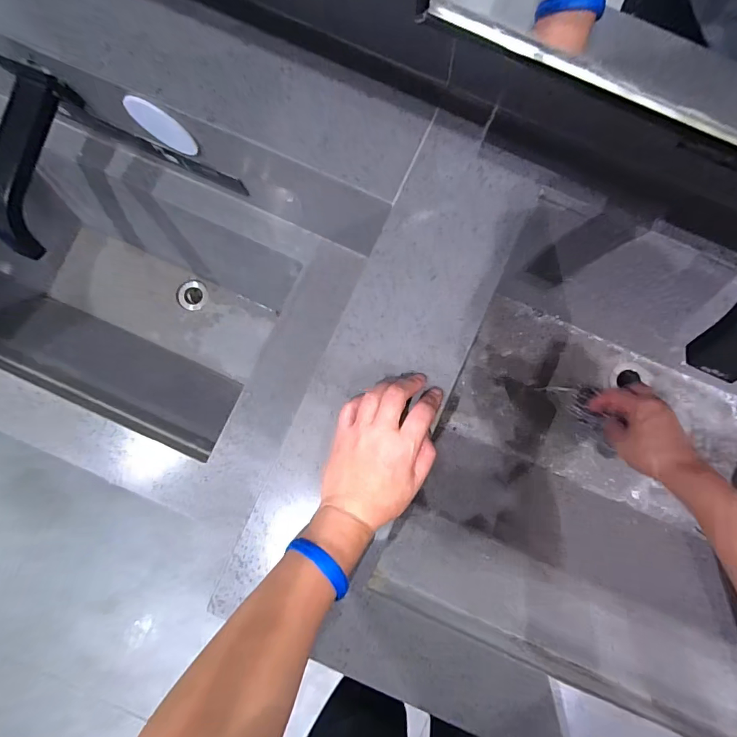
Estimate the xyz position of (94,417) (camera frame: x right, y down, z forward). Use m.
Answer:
(-0.391, 0.073, 0.643)

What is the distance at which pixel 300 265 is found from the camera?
651mm

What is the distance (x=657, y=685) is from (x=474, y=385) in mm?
405

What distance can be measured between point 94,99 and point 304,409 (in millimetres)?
471

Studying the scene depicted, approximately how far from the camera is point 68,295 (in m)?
0.871

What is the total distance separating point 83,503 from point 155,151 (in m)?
1.301

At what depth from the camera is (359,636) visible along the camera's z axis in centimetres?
38.6

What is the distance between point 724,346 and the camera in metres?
0.291

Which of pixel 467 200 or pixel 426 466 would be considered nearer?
pixel 426 466

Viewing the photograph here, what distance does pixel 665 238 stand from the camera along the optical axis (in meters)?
0.426

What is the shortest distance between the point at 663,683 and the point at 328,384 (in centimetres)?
48.8

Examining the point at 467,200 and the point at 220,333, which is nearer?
the point at 467,200

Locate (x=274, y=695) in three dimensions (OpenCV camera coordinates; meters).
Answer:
(-0.055, 0.198, 0.248)

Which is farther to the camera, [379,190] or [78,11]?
[78,11]

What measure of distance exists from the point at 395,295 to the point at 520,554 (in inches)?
13.54

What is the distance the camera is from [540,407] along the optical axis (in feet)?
1.925

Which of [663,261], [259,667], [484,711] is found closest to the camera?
[259,667]

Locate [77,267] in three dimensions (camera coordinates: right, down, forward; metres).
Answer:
(-0.555, -0.191, 0.881)

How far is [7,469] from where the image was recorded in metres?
1.299

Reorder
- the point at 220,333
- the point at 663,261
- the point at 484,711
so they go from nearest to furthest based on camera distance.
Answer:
the point at 484,711, the point at 663,261, the point at 220,333

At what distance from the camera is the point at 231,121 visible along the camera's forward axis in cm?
47.6

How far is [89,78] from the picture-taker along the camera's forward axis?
520 mm

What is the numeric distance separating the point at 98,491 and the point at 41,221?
998 mm
